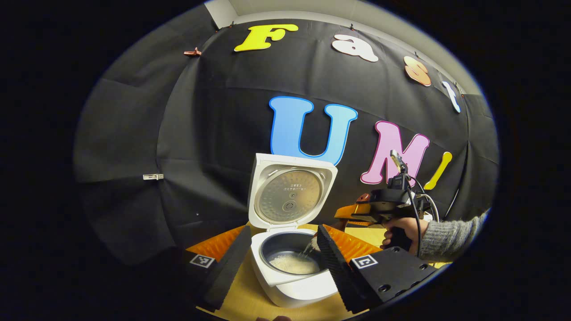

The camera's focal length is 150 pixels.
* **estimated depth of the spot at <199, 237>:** 612 mm
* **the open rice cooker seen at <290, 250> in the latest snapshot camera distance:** 414 mm
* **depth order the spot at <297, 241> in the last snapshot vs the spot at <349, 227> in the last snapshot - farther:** the spot at <349, 227> in the last snapshot
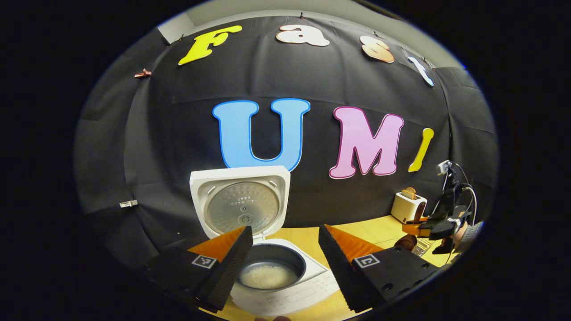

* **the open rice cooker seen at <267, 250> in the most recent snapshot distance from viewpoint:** 356 mm
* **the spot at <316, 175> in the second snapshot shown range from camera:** 542 mm
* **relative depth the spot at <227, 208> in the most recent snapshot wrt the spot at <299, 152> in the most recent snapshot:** -193 mm
